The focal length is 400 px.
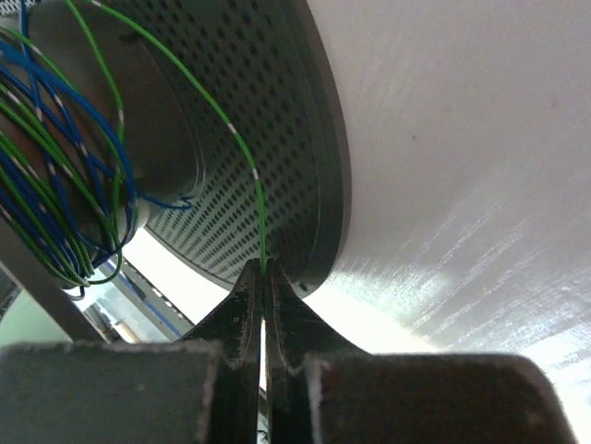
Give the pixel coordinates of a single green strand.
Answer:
[249,159]

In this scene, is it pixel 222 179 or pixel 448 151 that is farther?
pixel 222 179

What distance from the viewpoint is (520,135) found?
0.068 metres

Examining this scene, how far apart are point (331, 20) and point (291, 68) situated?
0.014 m

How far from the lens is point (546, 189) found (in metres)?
0.071

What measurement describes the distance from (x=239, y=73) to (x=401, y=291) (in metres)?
0.074

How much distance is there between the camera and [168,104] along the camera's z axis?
124 millimetres

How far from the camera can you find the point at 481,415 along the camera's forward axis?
31 mm

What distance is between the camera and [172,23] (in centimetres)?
10.3

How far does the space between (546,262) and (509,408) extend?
58 mm

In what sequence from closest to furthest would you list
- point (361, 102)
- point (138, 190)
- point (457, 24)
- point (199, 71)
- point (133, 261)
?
1. point (457, 24)
2. point (361, 102)
3. point (199, 71)
4. point (138, 190)
5. point (133, 261)

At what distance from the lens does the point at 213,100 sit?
0.366 ft

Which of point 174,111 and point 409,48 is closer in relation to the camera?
point 409,48

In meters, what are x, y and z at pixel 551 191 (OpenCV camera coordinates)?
(0.043, -0.005, 0.070)

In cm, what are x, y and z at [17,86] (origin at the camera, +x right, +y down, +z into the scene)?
(-7.3, -3.5, 9.8)

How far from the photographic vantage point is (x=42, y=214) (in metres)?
0.107

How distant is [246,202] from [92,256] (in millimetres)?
55

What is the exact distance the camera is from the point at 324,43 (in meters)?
0.080
